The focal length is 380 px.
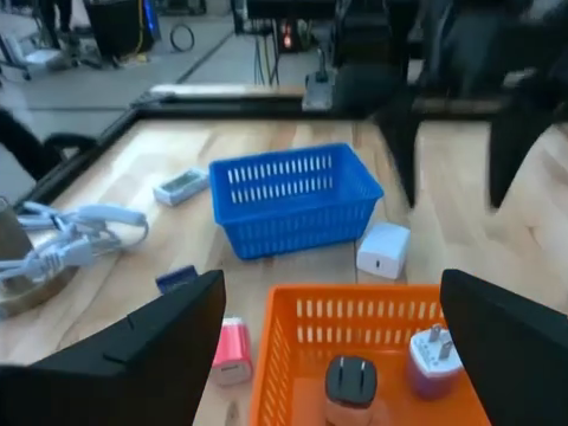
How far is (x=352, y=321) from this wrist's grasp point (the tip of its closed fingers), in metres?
0.16

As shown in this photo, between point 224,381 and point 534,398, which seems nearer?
point 534,398

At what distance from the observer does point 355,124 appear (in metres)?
0.60

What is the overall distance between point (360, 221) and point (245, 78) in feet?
11.48

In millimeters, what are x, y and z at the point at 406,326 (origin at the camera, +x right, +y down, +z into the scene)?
(84, 77, 257)

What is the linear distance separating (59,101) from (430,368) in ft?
12.83

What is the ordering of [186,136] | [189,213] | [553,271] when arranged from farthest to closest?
[186,136], [189,213], [553,271]

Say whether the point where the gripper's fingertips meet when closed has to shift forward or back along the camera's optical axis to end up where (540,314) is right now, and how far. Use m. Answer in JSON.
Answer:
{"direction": "back", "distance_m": 0.036}

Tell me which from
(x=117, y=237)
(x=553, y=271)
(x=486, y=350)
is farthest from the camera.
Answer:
(x=117, y=237)

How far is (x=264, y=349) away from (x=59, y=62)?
4.84 m

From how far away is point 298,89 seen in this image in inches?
27.86

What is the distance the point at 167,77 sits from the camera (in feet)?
12.33

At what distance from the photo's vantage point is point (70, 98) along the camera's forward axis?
343.5cm

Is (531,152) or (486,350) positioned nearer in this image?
(486,350)

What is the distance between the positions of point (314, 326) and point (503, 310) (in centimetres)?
19.9

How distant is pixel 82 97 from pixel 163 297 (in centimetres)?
392.9

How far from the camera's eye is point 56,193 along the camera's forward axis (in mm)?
471

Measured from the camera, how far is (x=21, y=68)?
3.94 meters

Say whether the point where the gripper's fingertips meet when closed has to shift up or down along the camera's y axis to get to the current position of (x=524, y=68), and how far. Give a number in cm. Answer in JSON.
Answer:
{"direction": "up", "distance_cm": 10.0}

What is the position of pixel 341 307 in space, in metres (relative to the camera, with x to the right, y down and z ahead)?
(0.039, 0.063, 0.254)

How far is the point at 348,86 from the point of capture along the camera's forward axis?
0.816ft

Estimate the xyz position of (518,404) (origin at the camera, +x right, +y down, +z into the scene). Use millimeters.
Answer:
(46, 38, 72)

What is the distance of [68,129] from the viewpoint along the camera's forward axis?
115.46 inches

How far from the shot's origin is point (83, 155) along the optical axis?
528 millimetres

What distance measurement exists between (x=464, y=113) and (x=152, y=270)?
51.3 cm

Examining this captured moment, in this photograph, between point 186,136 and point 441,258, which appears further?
point 186,136

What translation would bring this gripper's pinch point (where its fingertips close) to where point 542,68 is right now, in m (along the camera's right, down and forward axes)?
(0.126, -0.099, 0.092)
